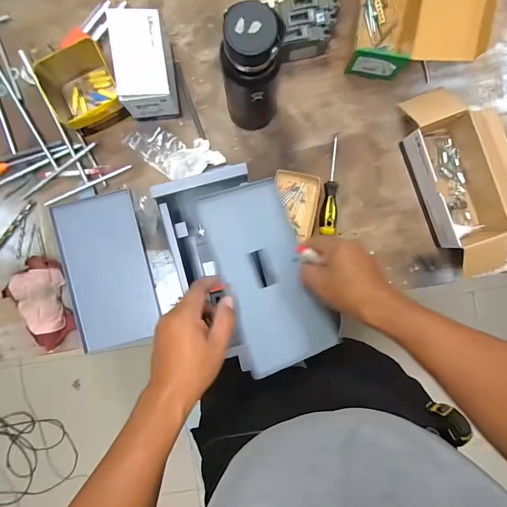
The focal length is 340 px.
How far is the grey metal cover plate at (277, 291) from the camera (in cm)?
45.7
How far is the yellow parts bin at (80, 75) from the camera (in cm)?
61.9
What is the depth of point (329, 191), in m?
0.624
